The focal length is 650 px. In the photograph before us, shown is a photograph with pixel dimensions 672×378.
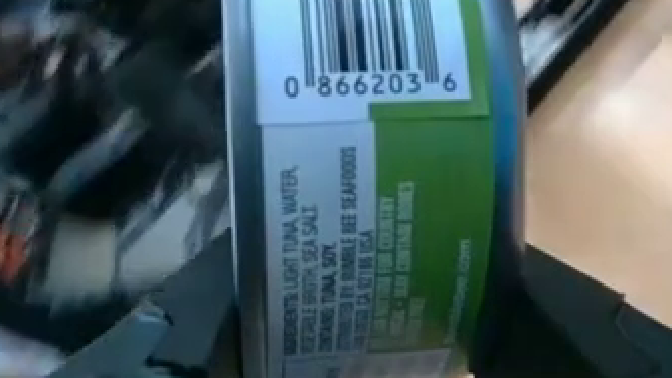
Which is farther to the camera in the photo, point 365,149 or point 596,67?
point 596,67

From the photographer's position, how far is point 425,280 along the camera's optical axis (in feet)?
0.27

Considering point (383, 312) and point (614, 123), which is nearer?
point (383, 312)

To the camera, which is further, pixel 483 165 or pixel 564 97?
pixel 564 97

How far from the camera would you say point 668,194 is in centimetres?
43.4

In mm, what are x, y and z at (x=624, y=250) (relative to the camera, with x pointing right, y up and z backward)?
(187, -39, -441)

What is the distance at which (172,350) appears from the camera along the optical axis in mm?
65

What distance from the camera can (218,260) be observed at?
3.43 inches

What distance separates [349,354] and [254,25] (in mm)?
43

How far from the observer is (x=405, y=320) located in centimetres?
8.4

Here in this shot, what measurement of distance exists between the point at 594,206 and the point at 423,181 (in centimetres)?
43.4

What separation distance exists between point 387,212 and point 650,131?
1.460ft

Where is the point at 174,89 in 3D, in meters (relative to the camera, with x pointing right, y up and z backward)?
(-0.060, 0.037, -0.236)

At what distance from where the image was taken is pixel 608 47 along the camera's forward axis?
0.53 meters

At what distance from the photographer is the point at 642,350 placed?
6.7cm

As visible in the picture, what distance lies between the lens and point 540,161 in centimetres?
53.1

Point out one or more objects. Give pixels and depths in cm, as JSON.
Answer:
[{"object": "green-labelled tin", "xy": [367, 129], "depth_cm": 7.3}]
